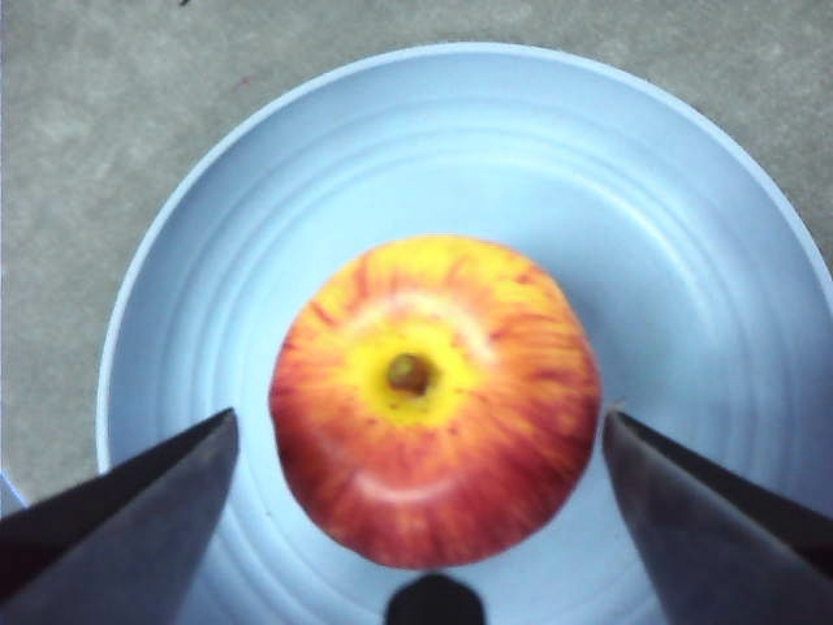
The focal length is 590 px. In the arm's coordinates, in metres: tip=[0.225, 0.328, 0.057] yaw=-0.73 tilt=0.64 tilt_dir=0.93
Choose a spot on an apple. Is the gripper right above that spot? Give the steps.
Apple: pixel (436, 397)
Spot straight below the gripper: (426, 424)
Error right in the image ≈ 0.004 m
Error up in the image ≈ 0.002 m
Image right, in the arm's axes = (cos(yaw), sin(yaw)) = (cos(-0.73), sin(-0.73)) = (0.745, -0.667)
Image up, in the arm's axes = (-sin(yaw), cos(yaw)) = (0.667, 0.745)
Move = error right * image right + error up * image up = 0.004 * (0.745, -0.667) + 0.002 * (0.667, 0.745) = (0.004, -0.001) m
Target = tip + move = (0.225, 0.328) + (0.004, -0.001) = (0.229, 0.327) m
Length of the move = sqrt(0.004^2 + (-0.001)^2) = 0.004 m
Lined up (within 0.02 m)? 0.004 < 0.02, so yes
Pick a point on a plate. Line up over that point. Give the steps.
Plate: pixel (678, 222)
Spot straight below the gripper: (426, 424)
Error right in the image ≈ 0.073 m
Error up in the image ≈ 0.061 m
Image right, in the arm's axes = (cos(yaw), sin(yaw)) = (cos(-0.73), sin(-0.73)) = (0.745, -0.667)
Image up, in the arm's axes = (-sin(yaw), cos(yaw)) = (0.667, 0.745)
Move = error right * image right + error up * image up = 0.073 * (0.745, -0.667) + 0.061 * (0.667, 0.745) = (0.095, -0.003) m
Target = tip + move = (0.225, 0.328) + (0.095, -0.003) = (0.320, 0.325) m
Length of the move = sqrt(0.095^2 + (-0.003)^2) = 0.095 m
Lined up before moving (within 0.02 m)? 0.095 >= 0.02, so no
